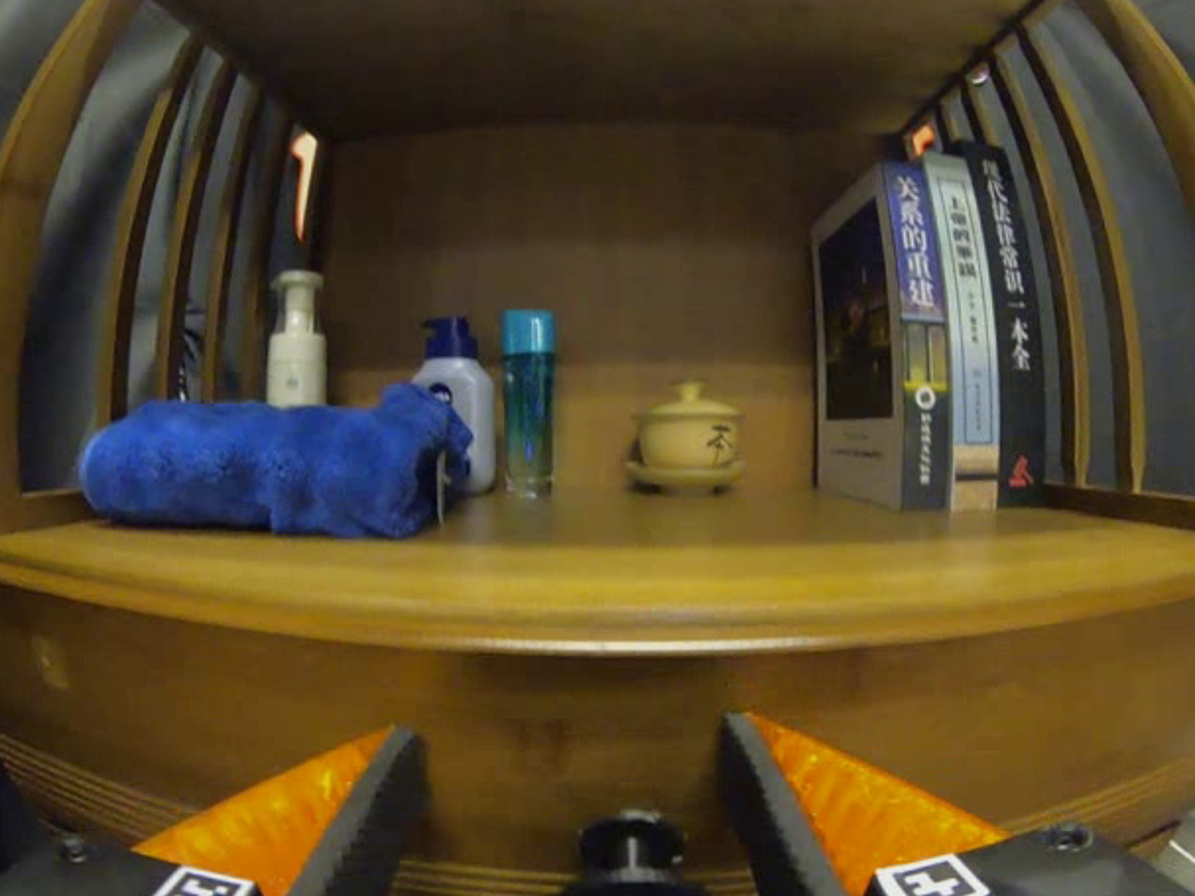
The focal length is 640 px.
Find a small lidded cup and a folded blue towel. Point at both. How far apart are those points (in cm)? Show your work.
Small lidded cup: at (688, 440), depth ≈ 44.6 cm
Folded blue towel: at (272, 465), depth ≈ 24.5 cm
Difference across the image ≈ 20.5 cm
Depth difference = 44.6 - 24.5 = 20.1 cm
Total distance = √(difference across the image² + depth difference²) = √(20.5² + 20.1²) = 28.7 cm
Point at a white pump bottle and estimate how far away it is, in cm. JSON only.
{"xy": [298, 341], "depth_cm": 44.7}
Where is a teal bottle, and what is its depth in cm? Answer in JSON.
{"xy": [528, 402], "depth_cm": 45.8}
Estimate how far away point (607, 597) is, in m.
0.176
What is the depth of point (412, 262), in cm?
53.6
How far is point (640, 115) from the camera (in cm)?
50.3
